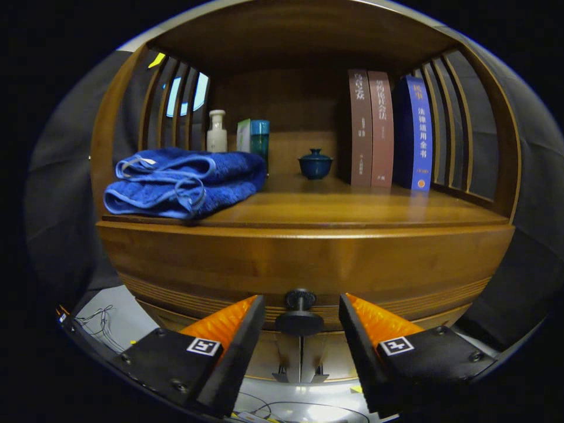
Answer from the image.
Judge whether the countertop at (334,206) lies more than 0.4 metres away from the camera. No
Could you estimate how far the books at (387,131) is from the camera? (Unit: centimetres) Approximately 26.8 centimetres
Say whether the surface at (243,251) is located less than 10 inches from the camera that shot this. Yes
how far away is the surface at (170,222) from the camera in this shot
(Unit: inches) Approximately 6.0 inches
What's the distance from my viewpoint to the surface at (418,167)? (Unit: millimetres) Approximately 265 millimetres
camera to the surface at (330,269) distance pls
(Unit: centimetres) Approximately 13.1 centimetres
